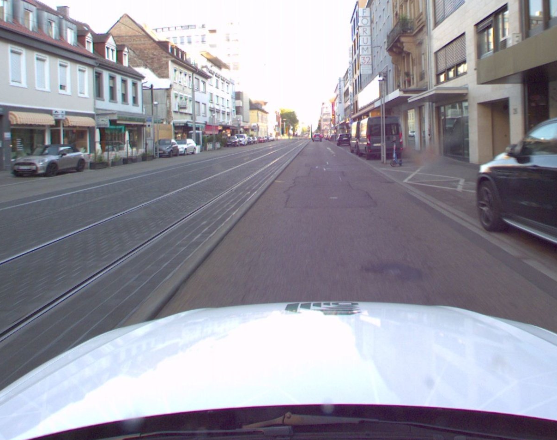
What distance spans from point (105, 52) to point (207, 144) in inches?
795

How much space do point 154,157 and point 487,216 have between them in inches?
1225

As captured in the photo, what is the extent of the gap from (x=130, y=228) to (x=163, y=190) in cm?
511

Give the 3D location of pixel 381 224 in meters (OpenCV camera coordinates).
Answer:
(1.76, 0.05, 7.60)

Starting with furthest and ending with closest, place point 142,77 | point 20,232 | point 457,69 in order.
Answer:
point 142,77 > point 457,69 > point 20,232

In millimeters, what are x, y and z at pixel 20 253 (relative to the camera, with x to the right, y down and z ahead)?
(-3338, 372, 6342)

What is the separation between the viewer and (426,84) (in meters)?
25.1

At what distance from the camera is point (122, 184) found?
1490 cm

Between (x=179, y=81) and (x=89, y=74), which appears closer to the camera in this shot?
(x=89, y=74)

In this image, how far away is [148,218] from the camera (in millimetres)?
8381

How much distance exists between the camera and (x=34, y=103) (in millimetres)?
26453

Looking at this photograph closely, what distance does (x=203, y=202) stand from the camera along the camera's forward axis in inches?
398

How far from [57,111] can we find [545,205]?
95.9 ft

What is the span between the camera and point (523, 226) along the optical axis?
557 centimetres

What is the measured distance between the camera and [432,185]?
12.5m

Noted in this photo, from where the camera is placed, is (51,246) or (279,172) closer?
(51,246)

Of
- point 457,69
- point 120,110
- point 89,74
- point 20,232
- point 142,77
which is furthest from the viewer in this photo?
point 142,77

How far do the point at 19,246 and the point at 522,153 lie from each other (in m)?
6.92

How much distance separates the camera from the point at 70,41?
31.3 metres

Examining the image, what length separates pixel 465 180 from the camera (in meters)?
13.2

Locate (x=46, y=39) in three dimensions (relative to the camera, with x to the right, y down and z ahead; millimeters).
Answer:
(-14236, -11021, 27244)

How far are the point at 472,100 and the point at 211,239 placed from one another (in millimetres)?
15997

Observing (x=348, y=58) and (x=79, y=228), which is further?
(x=348, y=58)
